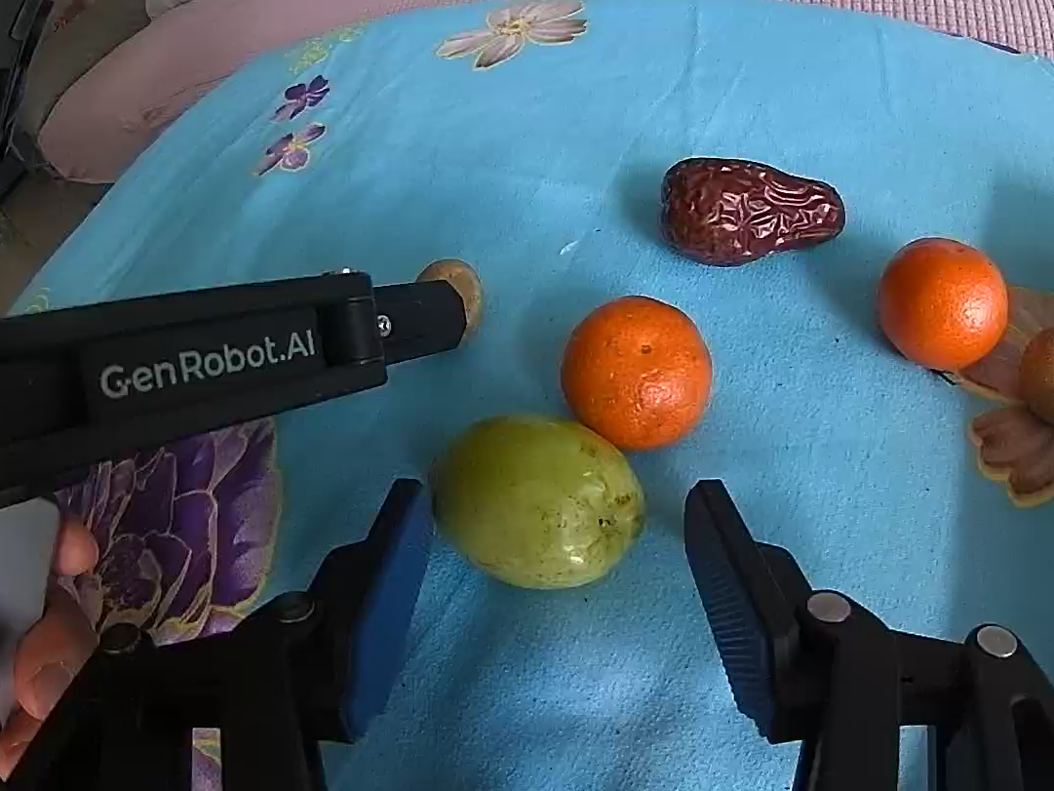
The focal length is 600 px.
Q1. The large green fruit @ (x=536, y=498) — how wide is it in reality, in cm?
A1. 4.1 cm

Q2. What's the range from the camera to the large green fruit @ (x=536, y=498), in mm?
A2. 110 mm

